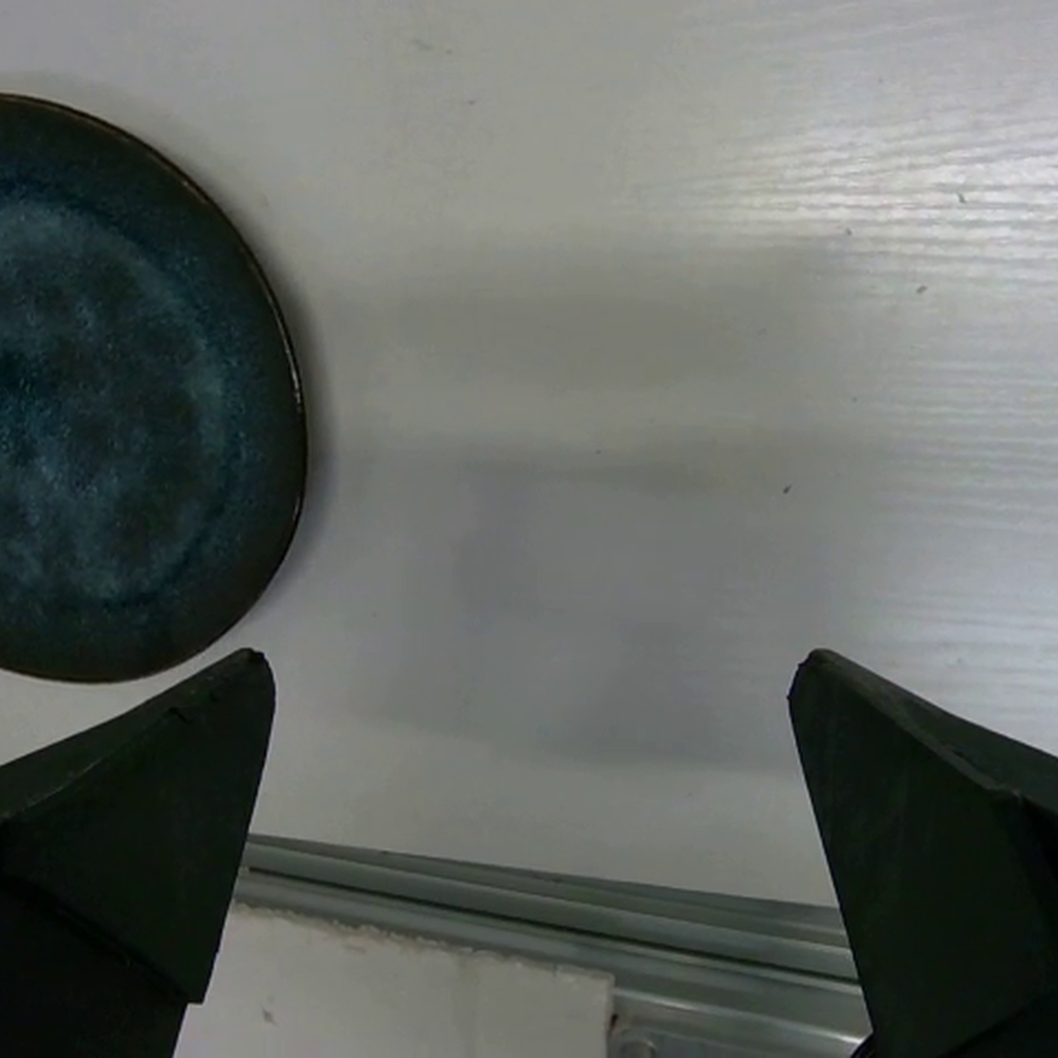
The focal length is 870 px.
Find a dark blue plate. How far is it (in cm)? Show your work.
Pixel: (69, 417)
Endpoints: (66, 109), (66, 677)
Span in the image = 677 - 109 = 568 px
Physical span ≈ 16.4 cm
Distance = focal length · physical span / span in the image = 870 · 16.4 / 568 = 25.1 cm
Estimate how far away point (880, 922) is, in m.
0.112
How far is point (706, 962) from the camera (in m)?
0.260
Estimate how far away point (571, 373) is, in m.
0.219
